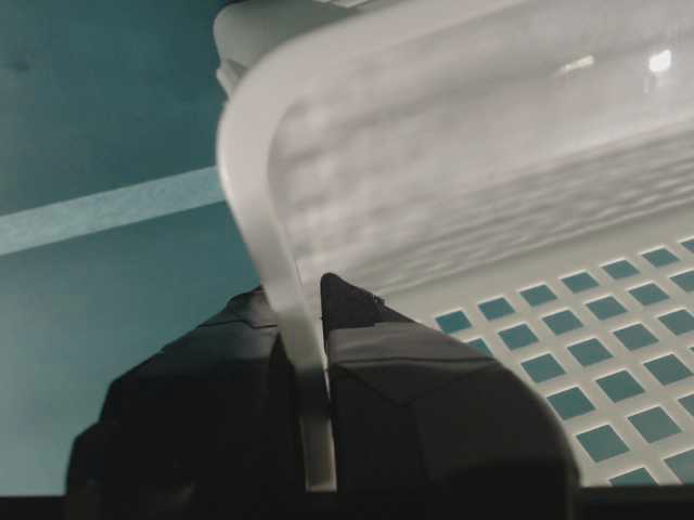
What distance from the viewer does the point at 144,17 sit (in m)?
0.194

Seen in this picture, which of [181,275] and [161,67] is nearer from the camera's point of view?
[161,67]

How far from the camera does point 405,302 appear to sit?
259 mm

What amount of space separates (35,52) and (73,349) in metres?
0.101

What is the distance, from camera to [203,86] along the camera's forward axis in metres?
0.209

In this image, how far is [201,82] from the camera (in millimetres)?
208

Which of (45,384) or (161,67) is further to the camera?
(45,384)

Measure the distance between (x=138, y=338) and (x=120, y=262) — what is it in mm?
31

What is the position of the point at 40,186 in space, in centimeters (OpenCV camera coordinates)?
(-8.9, -2.1, 20.8)

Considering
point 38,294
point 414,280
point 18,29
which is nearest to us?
point 18,29

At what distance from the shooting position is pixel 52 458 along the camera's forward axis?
25.7 centimetres

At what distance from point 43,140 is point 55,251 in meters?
0.037

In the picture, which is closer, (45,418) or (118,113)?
(118,113)

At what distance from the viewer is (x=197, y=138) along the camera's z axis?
21.6cm

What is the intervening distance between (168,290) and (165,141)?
54 millimetres

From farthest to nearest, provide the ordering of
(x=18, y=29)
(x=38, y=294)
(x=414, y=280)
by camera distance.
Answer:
(x=414, y=280) → (x=38, y=294) → (x=18, y=29)

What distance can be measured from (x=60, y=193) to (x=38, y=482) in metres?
0.120

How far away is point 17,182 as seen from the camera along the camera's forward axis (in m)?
0.205

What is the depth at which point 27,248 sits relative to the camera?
0.216 m

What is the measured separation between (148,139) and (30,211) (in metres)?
0.042

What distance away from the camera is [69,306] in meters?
0.230

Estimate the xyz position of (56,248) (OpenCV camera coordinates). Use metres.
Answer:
(-0.088, -0.002, 0.219)

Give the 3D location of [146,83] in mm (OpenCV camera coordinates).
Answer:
(-55, -51, 203)
